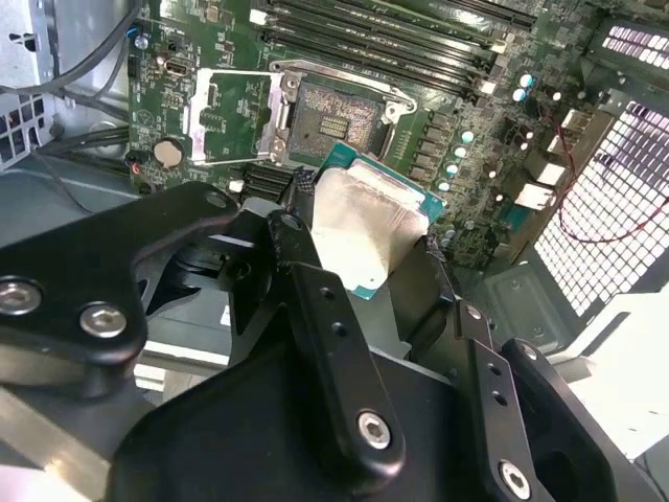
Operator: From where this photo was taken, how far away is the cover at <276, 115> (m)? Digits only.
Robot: 0.281
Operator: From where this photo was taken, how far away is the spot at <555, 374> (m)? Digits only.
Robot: 0.105
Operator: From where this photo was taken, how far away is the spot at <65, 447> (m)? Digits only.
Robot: 0.055
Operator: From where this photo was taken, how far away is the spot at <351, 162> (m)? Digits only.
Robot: 0.136
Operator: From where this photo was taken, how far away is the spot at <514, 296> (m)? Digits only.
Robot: 0.285
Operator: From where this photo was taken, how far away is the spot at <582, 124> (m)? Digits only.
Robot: 0.273
